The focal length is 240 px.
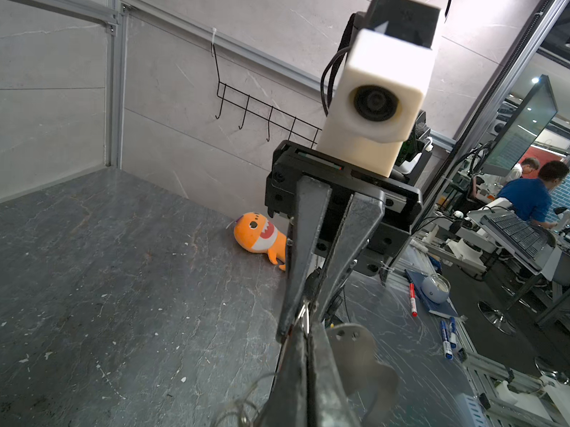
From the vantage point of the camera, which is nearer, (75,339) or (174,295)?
(75,339)

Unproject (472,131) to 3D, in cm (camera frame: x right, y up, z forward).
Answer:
(51.1, 20.9, 59.6)

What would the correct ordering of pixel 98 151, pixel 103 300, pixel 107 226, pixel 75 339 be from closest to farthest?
pixel 75 339, pixel 103 300, pixel 107 226, pixel 98 151

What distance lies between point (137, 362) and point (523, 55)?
100.4 centimetres

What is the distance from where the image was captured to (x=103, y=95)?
782mm

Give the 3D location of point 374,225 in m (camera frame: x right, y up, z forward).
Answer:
(0.051, -0.006, 0.131)

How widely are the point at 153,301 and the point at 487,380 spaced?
0.871 metres

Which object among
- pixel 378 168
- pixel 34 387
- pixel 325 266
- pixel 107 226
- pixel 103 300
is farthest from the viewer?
pixel 107 226

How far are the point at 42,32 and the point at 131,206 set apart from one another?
16.11 inches

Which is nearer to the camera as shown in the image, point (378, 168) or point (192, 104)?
point (378, 168)

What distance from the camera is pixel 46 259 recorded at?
0.545 meters

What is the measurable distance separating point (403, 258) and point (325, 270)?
40.65 inches

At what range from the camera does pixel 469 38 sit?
54.2cm

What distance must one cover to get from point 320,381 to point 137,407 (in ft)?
1.525

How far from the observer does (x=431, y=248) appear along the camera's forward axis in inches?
45.14

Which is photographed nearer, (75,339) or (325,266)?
(325,266)

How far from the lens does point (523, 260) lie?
484 millimetres

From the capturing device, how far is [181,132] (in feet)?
2.732

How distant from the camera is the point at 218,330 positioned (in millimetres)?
531

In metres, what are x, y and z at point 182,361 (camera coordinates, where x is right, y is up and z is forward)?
(-0.180, -0.248, 0.467)

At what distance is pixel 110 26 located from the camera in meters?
0.701

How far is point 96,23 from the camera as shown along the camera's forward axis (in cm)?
67.4

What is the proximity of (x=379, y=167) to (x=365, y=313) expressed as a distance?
0.636 metres
